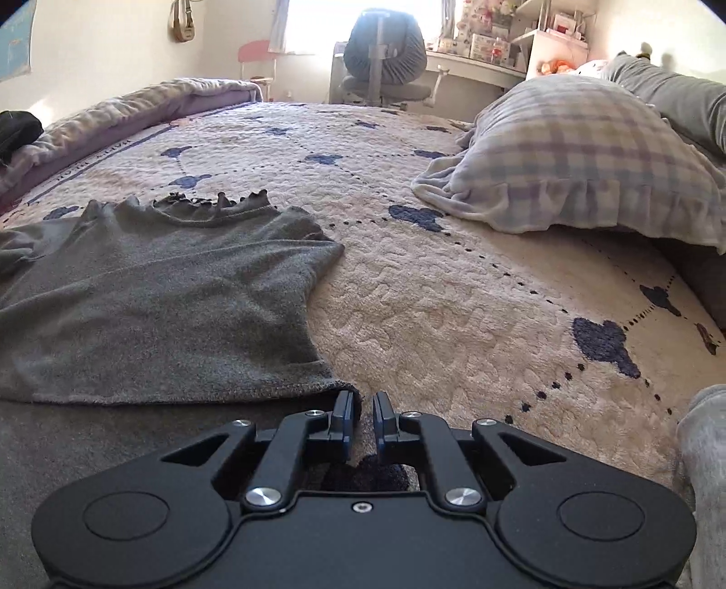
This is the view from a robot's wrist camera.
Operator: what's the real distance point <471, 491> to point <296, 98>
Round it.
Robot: 283 cm
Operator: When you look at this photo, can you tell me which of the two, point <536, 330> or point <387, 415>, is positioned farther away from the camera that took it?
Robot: point <536, 330>
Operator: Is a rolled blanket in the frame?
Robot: yes
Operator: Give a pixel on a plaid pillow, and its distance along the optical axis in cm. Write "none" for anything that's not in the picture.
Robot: <581, 159>, 31 cm
